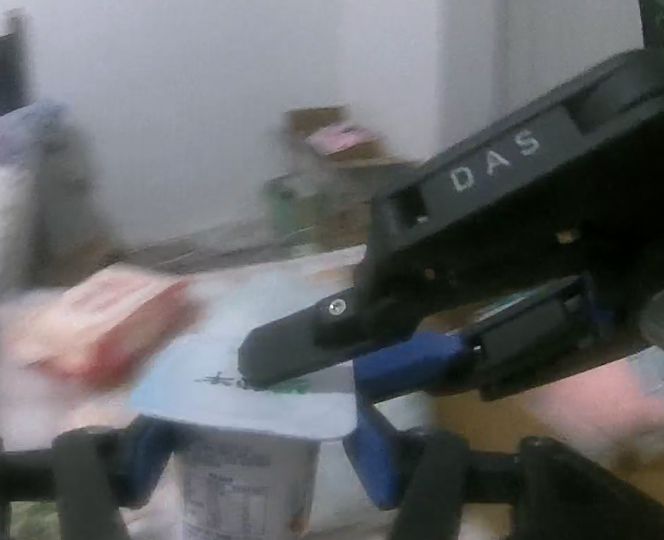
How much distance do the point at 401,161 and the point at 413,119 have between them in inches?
6.07

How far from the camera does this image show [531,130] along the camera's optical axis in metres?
0.09

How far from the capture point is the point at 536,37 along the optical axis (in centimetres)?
150.3

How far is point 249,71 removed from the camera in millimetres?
1883

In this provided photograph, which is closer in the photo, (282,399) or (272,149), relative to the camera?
(282,399)

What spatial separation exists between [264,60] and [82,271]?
1046 mm

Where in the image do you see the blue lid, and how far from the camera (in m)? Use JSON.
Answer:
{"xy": [198, 392], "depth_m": 0.127}

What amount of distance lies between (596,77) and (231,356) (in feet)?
0.38

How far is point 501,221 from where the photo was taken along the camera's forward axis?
0.303 feet

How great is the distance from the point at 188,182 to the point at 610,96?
199.4 cm

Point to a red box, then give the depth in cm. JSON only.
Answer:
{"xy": [121, 317], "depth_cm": 49.6}

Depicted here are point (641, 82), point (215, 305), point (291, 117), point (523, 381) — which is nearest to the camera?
point (641, 82)

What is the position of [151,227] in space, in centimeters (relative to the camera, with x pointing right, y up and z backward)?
(-70.0, 17.0, -196.0)

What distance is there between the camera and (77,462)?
8.1 centimetres

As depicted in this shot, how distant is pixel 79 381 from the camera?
1.525ft

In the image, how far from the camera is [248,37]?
1828 mm

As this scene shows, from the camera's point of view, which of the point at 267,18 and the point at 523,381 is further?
the point at 267,18

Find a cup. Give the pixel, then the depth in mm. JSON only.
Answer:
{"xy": [248, 507], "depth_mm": 127}

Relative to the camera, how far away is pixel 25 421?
1.339 ft

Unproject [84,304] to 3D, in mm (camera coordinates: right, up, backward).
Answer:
(-262, -36, -512)
